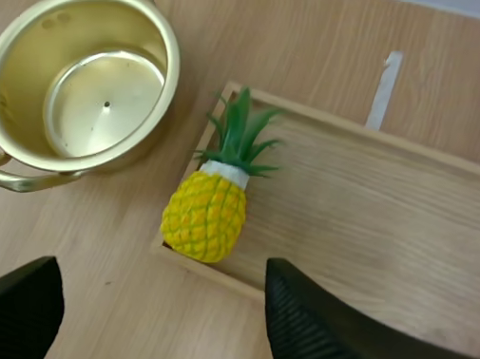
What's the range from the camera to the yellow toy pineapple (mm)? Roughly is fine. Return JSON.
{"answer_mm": 250}

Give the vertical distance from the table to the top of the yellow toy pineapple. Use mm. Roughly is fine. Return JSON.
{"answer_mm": 71}

